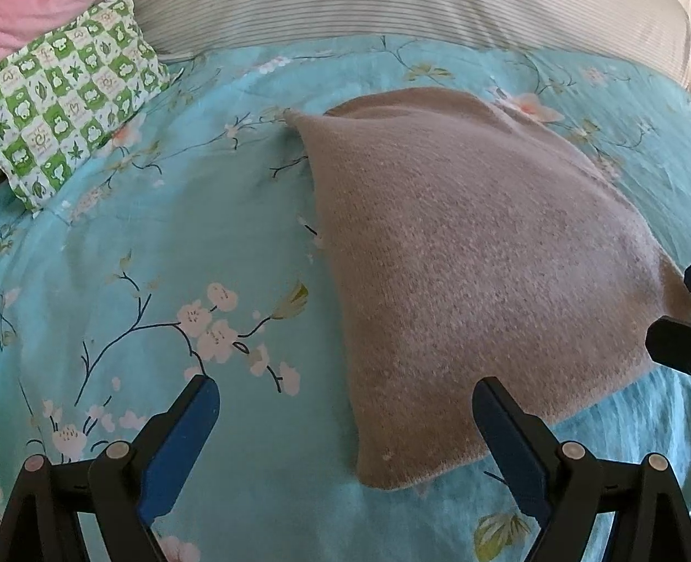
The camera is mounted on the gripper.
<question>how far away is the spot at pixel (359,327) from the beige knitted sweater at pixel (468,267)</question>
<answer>57 millimeters</answer>
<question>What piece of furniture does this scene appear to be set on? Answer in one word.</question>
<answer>Bed</answer>
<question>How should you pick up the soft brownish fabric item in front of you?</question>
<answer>Pinch a fold and lift gently.</answer>
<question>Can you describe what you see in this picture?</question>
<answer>A soft, brownish-beige piece of fabric lies on turquoise floral bedding, with a green and white patterned cushion in the corner and gripper fingers in the foreground.</answer>
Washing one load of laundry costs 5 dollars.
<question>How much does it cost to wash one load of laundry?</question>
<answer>5 dollars</answer>
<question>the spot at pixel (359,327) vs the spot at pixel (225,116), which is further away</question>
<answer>The spot at pixel (225,116)</answer>
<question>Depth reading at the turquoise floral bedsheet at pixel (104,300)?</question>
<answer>204 millimeters</answer>
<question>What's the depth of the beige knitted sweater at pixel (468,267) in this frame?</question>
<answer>149 millimeters</answer>
